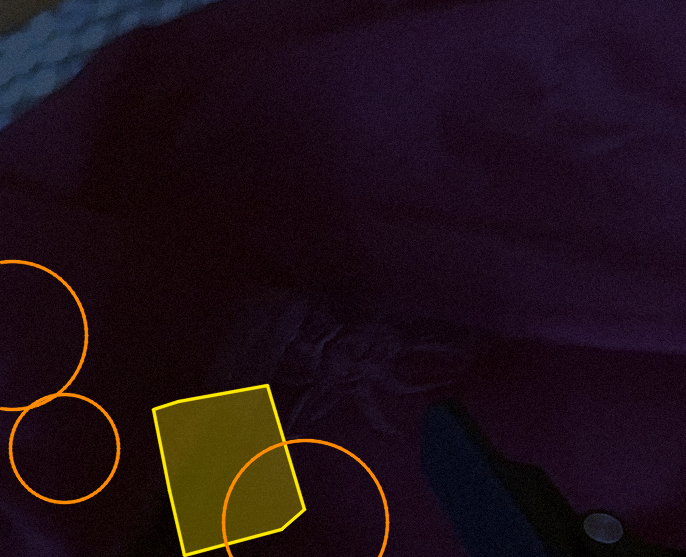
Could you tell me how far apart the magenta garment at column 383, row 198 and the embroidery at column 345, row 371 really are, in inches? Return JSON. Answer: {"result_in": 2.1}
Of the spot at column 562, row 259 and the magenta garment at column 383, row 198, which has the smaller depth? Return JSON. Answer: {"result": "spot at column 562, row 259"}
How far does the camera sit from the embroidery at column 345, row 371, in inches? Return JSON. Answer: {"result_in": 6.6}
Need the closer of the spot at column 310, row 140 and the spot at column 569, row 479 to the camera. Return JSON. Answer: {"result": "spot at column 569, row 479"}
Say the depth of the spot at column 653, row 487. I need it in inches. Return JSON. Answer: {"result_in": 5.1}
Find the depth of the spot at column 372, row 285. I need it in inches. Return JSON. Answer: {"result_in": 6.8}
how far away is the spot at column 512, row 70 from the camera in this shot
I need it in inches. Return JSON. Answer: {"result_in": 6.9}
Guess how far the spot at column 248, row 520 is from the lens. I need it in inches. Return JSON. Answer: {"result_in": 6.1}
